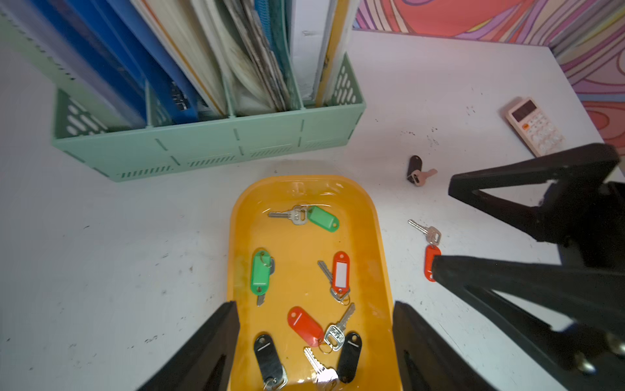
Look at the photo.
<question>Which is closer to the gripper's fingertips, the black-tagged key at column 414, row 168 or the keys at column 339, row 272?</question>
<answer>the keys</answer>
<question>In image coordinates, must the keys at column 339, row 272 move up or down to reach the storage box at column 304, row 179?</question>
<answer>up</answer>
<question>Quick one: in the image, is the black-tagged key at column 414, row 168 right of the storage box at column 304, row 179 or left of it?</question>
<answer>right</answer>
